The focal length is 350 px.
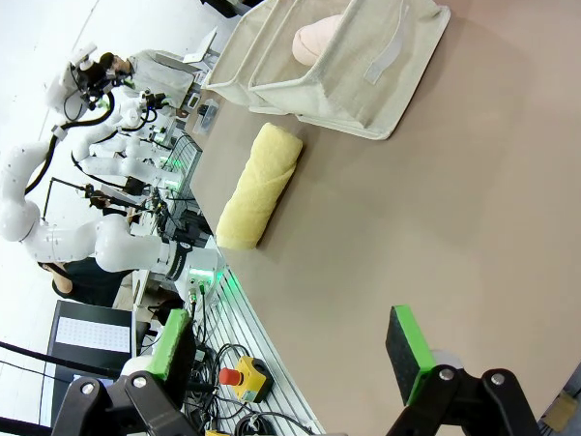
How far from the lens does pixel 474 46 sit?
0.333m

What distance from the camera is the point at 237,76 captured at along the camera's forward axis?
602mm

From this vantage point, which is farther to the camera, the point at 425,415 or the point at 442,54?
the point at 442,54

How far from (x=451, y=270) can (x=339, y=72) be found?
234mm

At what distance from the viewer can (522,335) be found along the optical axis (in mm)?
215

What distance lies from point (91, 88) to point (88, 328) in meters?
0.911

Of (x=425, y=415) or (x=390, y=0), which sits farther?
(x=390, y=0)

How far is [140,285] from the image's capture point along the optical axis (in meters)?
2.226

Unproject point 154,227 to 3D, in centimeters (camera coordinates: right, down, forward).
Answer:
(-91.7, 6.2, 223.7)

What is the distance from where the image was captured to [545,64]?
0.250 m

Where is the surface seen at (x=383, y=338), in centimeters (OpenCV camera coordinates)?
(9.3, 12.1, 32.8)

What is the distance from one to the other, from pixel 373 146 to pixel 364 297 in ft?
0.631

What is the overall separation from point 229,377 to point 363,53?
0.642 meters

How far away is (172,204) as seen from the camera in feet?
6.989

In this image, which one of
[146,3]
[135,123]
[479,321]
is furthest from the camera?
[146,3]

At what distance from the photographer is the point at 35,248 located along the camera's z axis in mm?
817

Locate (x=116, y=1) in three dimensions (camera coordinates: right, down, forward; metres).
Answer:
(-2.352, -2.923, 3.664)

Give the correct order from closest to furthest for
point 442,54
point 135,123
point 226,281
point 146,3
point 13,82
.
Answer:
point 442,54 < point 226,281 < point 135,123 < point 13,82 < point 146,3

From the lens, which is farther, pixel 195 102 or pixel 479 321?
pixel 195 102

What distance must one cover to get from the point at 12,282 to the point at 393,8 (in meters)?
4.587

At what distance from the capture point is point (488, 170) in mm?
287

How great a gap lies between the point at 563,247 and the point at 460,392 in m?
0.201

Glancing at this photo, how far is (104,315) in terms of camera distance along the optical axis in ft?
4.184
